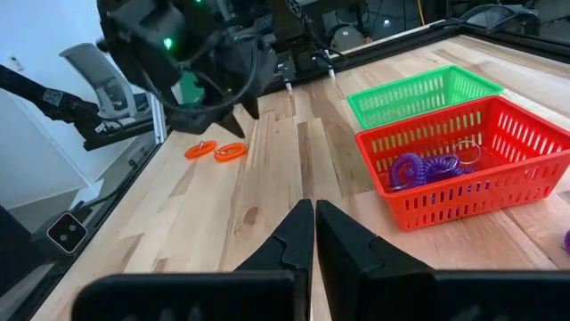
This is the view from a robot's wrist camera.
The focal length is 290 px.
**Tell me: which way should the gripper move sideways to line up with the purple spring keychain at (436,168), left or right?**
Right

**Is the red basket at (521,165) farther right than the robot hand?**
Yes

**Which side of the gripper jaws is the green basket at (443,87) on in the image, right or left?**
Right

